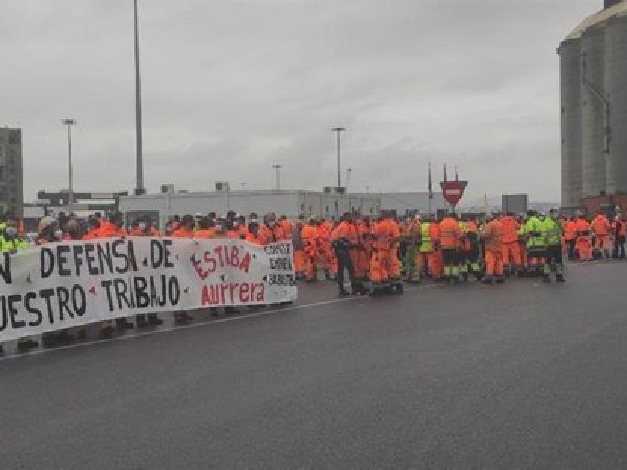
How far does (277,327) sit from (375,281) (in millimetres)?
5037

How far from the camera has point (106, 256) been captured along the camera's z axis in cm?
1209

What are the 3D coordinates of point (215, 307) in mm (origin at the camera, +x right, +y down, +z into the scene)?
(-1683, 1242, 14082)

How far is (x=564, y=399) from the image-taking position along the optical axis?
7.02 m

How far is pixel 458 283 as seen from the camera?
19.3 metres

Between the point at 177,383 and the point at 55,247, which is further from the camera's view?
the point at 55,247

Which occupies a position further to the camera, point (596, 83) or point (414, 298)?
point (596, 83)

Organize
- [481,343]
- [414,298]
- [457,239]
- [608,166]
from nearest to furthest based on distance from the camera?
1. [481,343]
2. [414,298]
3. [457,239]
4. [608,166]

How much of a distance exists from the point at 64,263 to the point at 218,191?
4575cm

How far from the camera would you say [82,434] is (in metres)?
6.29

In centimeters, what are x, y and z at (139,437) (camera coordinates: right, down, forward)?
(-130, 151, 614)

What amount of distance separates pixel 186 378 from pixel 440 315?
5.72 meters

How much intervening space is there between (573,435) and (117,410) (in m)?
3.71

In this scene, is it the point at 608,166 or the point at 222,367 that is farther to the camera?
the point at 608,166

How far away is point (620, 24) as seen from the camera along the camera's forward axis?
68561 millimetres

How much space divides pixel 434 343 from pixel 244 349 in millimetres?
2329

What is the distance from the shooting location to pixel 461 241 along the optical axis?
777 inches

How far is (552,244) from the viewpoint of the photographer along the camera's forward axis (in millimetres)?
19162

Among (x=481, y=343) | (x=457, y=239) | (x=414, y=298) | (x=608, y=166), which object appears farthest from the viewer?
(x=608, y=166)

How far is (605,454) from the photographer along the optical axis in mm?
5524

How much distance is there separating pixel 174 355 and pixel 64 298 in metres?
2.50

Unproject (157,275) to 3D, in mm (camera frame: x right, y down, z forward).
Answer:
(-2451, 642, 12940)

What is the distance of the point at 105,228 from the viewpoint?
1338 centimetres
